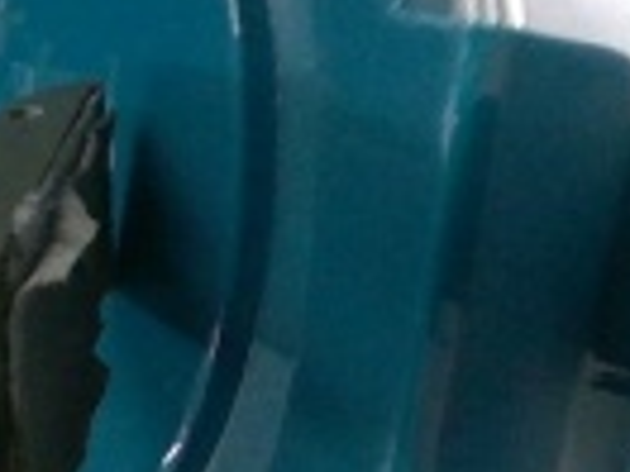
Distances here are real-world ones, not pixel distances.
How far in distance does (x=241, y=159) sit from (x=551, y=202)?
25 mm

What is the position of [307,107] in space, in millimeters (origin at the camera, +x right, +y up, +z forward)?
(-1, 10, 77)

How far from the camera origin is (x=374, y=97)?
0.232ft

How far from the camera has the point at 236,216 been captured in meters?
0.08

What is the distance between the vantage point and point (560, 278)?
7.1 centimetres

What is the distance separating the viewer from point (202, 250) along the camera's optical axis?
86 mm

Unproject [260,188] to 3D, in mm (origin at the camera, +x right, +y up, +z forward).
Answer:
(-4, 4, 81)

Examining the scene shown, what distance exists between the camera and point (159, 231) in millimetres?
93

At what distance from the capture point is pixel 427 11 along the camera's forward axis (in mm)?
68

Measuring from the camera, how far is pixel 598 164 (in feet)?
0.23

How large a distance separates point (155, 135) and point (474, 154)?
0.04 metres

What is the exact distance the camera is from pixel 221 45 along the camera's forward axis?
0.268 feet

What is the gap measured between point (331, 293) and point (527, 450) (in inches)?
0.68

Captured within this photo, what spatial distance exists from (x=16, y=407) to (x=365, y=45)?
0.108 feet

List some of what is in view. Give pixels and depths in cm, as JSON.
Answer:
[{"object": "lid", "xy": [164, 7], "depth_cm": 8.9}]
